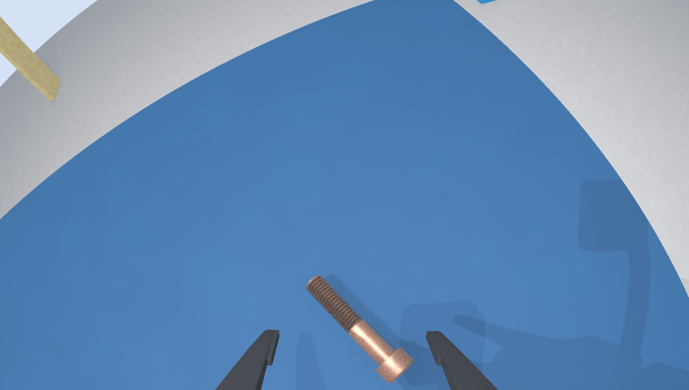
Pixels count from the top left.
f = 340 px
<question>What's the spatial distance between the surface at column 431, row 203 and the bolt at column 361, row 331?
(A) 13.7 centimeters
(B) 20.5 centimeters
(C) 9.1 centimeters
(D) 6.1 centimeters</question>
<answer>(C) 9.1 centimeters</answer>
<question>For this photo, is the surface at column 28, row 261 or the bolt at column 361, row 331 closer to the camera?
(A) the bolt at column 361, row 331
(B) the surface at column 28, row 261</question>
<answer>(A) the bolt at column 361, row 331</answer>
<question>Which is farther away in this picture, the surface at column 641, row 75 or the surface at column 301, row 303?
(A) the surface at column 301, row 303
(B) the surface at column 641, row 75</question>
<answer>(B) the surface at column 641, row 75</answer>
